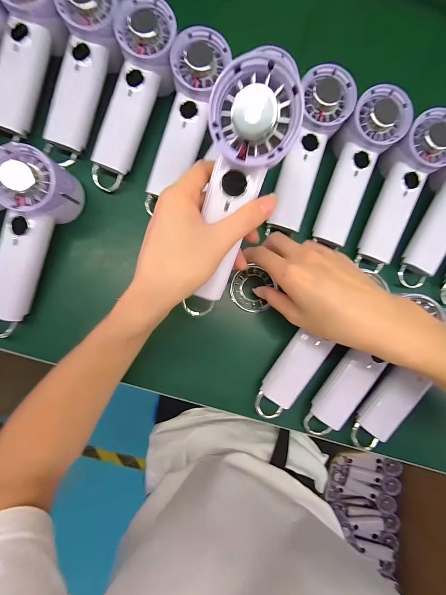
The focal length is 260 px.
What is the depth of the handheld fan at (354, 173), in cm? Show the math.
Endpoints: (398, 87), (314, 240)
True size ≈ 20.8 cm
Size in the image = sqrt((398 - 314)^2 + (240 - 87)^2) = 175 px
Distance = focal length * true size / size in the image = 260 * 20.8 / 175 = 30.9 cm
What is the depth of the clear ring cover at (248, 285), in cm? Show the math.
Endpoints: (252, 264), (252, 313)
True size ≈ 6.0 cm
Size in the image = 313 - 264 = 49 px
Distance = focal length * true size / size in the image = 260 * 6.0 / 49 = 31.8 cm
